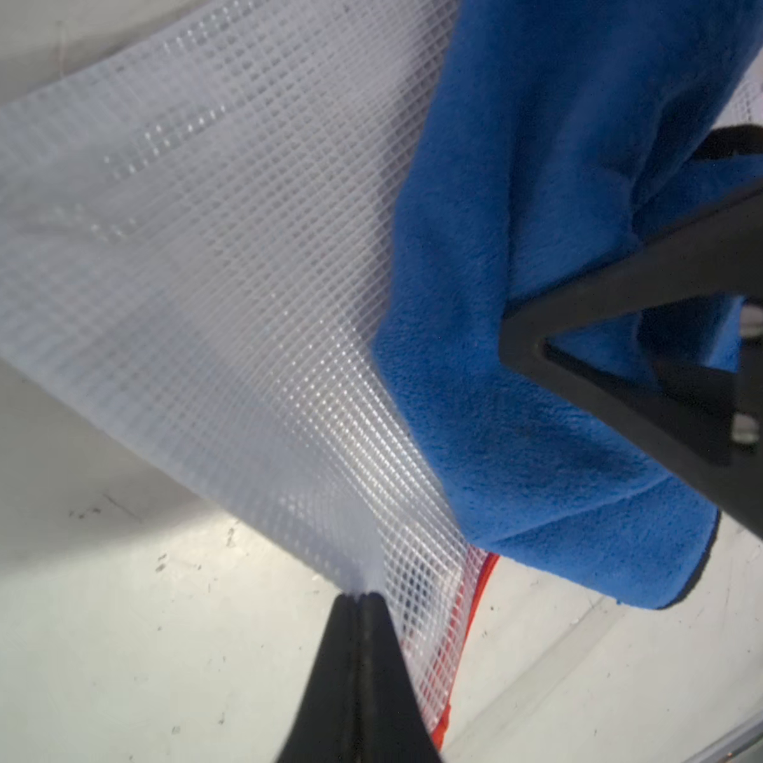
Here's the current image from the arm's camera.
<question>Could you estimate how far the blue cloth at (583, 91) is from the fingertips of the gripper?</question>
<answer>The gap is 0.119 m.</answer>
